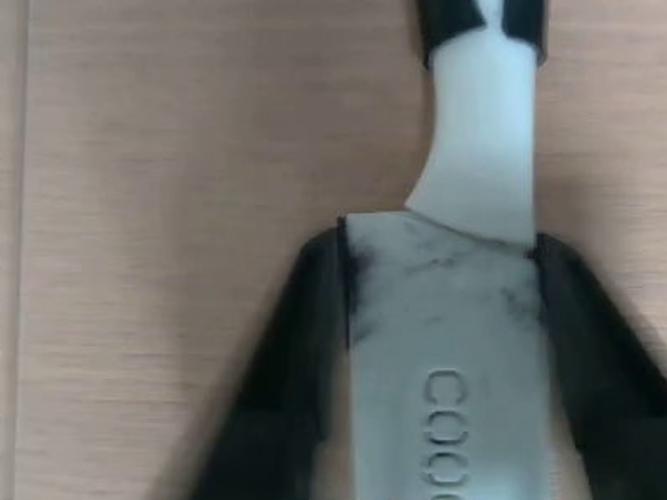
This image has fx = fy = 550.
Question: What's the distance from my viewpoint to pixel column 5, row 380 (millimeters)? Return JSON.
Answer: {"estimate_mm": 147}

Question: What distance is there between pixel column 5, row 380 and pixel column 314, row 45 (millimeters)? Return JSON.
Answer: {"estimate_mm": 117}

Question: Could you estimate how far pixel column 656, row 212 is from the camera (millimeters)? Return JSON.
Answer: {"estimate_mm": 140}

Question: What's the camera's distance to pixel column 107, row 429 (millimeters)? Return JSON.
Answer: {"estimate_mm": 143}

Question: Which is more close to camera, pixel column 474, row 124 or pixel column 149, row 314? Return JSON.
Answer: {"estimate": "pixel column 474, row 124"}

